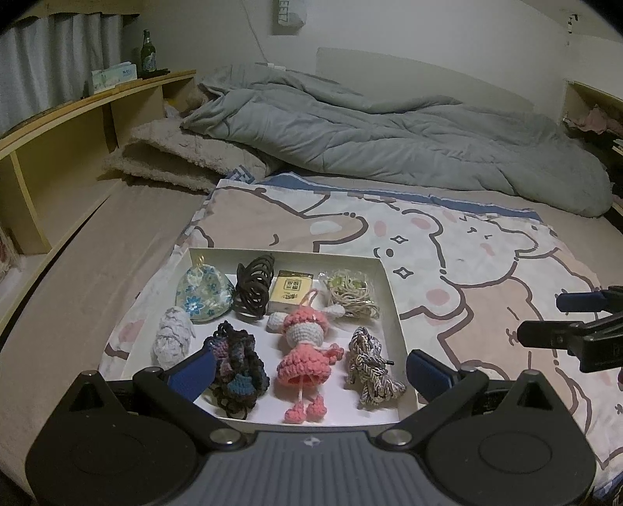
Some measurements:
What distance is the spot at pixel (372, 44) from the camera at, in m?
0.924
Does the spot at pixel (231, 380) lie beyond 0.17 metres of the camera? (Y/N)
Y
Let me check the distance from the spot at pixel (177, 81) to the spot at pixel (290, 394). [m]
1.369
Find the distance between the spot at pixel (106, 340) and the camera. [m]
0.355
